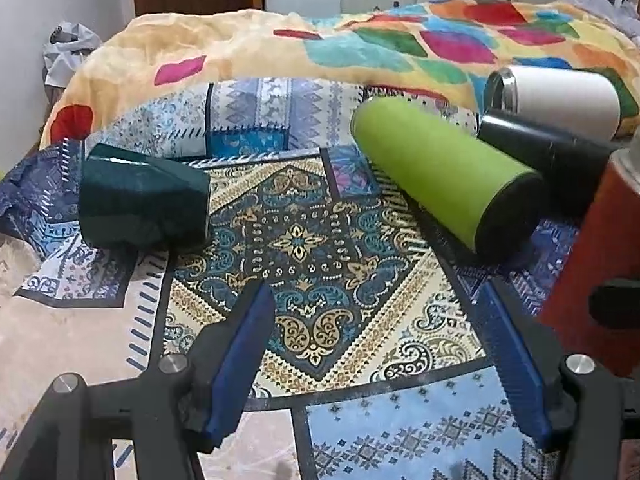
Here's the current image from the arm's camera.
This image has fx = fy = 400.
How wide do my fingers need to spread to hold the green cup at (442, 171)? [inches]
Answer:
2.4 in.
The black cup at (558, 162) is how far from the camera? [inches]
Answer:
10.7 in.
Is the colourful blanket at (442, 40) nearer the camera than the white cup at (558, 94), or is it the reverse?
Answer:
The white cup.
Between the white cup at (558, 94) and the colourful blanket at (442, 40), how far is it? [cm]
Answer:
52.0 cm.
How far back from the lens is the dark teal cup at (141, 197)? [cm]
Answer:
21.2 cm.
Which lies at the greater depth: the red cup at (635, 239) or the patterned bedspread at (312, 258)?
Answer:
The patterned bedspread.
